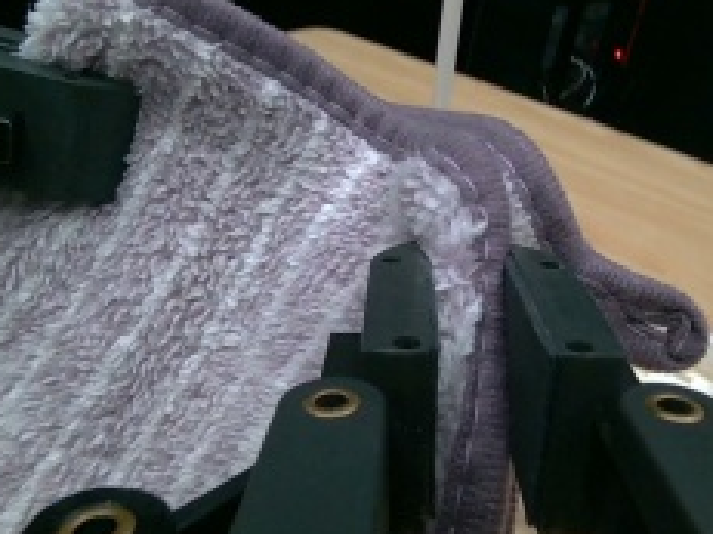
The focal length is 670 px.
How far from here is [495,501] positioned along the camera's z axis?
87mm

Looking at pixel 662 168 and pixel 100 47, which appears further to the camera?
pixel 662 168

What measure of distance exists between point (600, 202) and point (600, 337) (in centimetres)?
38.1

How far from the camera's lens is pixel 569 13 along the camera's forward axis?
178.9 cm

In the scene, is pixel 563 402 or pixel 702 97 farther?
pixel 702 97

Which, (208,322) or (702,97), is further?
(702,97)

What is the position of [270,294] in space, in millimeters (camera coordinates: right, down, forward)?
(-15, 5, 120)

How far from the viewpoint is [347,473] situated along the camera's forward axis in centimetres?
5.8

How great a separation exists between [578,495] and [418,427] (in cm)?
2.1

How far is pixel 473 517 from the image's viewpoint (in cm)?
8.7

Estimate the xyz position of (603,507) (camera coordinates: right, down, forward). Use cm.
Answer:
(2.7, 2.7, 7.2)

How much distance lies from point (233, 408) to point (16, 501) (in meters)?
0.045

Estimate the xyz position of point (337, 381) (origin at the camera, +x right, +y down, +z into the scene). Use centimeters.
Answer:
(-0.2, 1.2, 7.1)

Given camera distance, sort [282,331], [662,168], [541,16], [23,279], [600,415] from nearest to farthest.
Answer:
[600,415], [282,331], [23,279], [662,168], [541,16]

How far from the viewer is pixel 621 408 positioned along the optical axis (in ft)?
0.218

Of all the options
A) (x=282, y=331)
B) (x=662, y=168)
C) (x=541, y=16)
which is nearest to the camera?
(x=282, y=331)

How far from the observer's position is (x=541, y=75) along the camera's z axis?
1.640 m

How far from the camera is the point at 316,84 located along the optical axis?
0.132 m

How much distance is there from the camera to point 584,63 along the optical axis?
1.883 meters

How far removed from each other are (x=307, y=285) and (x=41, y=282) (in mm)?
57

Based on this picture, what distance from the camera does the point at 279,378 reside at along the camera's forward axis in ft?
0.368

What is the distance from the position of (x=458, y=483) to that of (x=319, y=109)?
0.254 feet

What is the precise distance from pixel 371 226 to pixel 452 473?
1.81 inches
